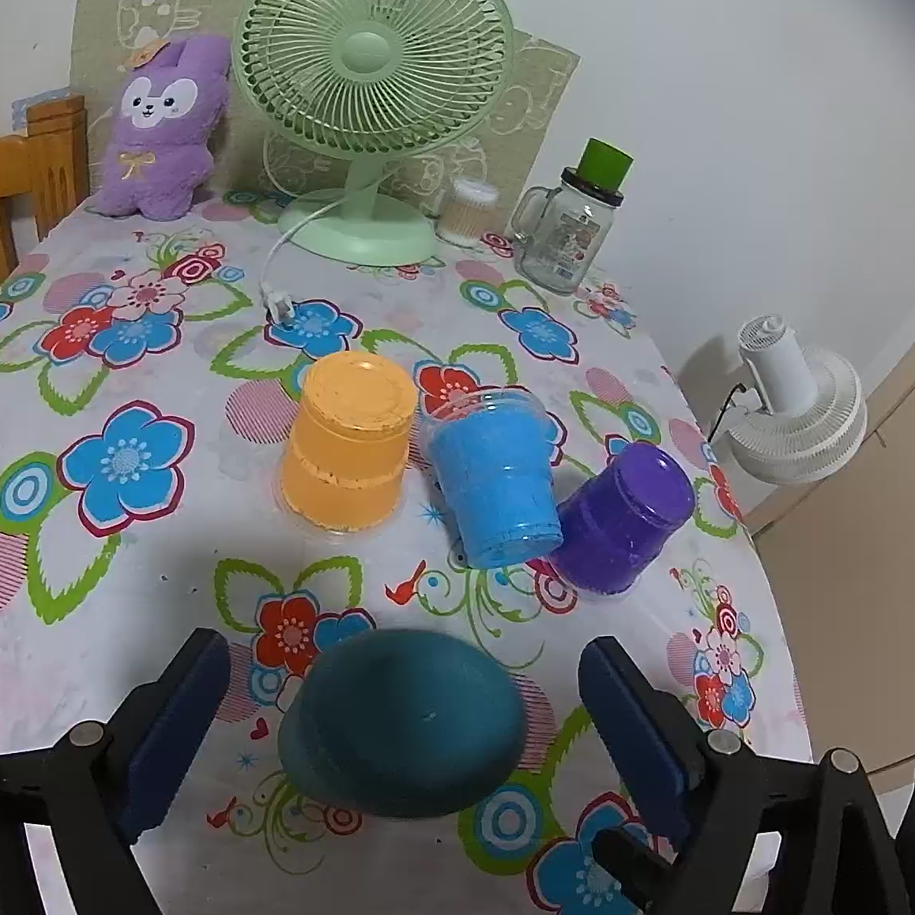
Grasp planning: width of the orange cup at (344, 458)? (in centimetres) Leave out the unit.

5.6

The orange cup at (344, 458), length end to end? (in centimetres) Leave out the unit.

9.1

Please tell me the depth of the flowered cloth as seen from the camera. (in centimetres) Leave out the unit.

23.1

What's the depth to the blue cup at (489, 440)? (in centimetres) Leave out the unit.

24.7

Depth reading at the purple cup at (616, 522)? (in centimetres) Leave out the unit.

23.9

Please give distance of the purple cup at (616, 522) from the blue cup at (489, 440). (in centimetres) Leave out the unit.

8.1

